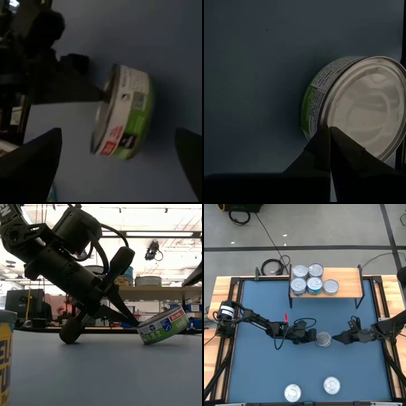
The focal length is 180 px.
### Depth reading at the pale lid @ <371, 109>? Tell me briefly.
Close to 141 millimeters.

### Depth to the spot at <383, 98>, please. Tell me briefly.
Roughly 141 millimeters.

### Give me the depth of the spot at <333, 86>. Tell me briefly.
Depth: 114 millimeters.

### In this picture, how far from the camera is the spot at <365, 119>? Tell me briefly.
Roughly 141 millimeters.

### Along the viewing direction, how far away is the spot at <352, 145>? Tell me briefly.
About 77 millimeters.

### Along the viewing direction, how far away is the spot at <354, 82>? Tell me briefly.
Close to 123 millimeters.

